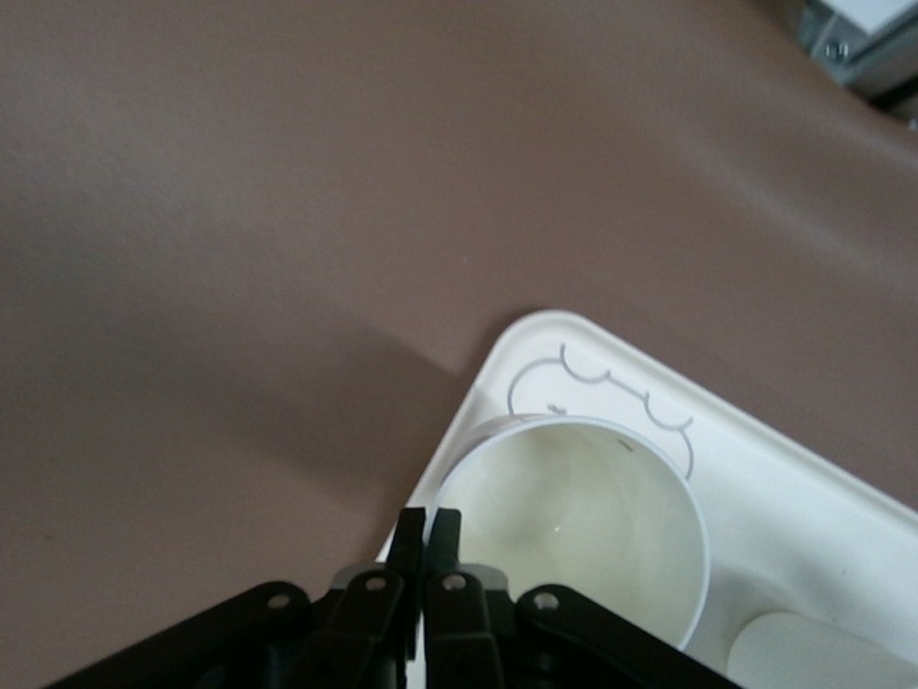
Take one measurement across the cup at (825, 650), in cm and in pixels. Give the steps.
Actual size ≈ 6.4 cm
Endpoints: (732, 650), (882, 650)
Size in pixels = 882 − 732 = 150 px
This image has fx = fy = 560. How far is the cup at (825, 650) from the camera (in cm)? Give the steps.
Distance = focal length × actual size / size in pixels = 560 × 6.4 / 150 = 23.9 cm
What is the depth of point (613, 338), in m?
0.271
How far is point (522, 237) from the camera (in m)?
0.275
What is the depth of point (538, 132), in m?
0.278
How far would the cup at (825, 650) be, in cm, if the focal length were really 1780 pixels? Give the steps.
Distance = focal length × actual size / size in pixels = 1780 × 6.4 / 150 = 75.9 cm
